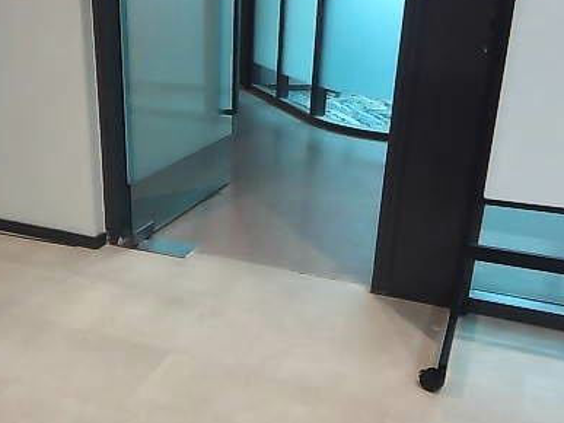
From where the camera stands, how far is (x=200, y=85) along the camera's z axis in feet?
10.05

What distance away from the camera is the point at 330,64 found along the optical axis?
415.0 centimetres

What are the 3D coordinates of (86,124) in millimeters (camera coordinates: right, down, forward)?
(-729, -325, 2445)

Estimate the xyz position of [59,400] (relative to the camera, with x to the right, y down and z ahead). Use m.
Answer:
(-0.569, 0.482, 1.637)

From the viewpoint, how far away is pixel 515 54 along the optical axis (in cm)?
170.2

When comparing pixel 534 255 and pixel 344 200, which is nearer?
pixel 534 255

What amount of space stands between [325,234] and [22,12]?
4.852 ft

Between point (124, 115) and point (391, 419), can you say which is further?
point (124, 115)

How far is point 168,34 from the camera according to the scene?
8.827 feet

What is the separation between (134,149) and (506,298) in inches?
56.82

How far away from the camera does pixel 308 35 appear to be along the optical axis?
428.1 centimetres

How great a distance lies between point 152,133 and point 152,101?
128 mm

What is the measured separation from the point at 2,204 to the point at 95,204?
46.2cm

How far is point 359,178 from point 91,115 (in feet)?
5.58

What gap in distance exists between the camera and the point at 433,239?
2210 mm

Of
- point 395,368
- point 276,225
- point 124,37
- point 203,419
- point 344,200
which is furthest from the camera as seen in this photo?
point 344,200

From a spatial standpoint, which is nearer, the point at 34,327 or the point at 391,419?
the point at 391,419

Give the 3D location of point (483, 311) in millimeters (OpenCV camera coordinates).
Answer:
(654, 328, 2220)

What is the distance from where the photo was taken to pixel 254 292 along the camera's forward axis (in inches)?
90.36

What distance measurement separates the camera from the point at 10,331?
194.9 cm

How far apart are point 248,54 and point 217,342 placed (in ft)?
9.71

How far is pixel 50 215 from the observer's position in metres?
2.64

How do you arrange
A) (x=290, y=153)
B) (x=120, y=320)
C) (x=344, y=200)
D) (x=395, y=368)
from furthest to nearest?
(x=290, y=153) > (x=344, y=200) > (x=120, y=320) > (x=395, y=368)
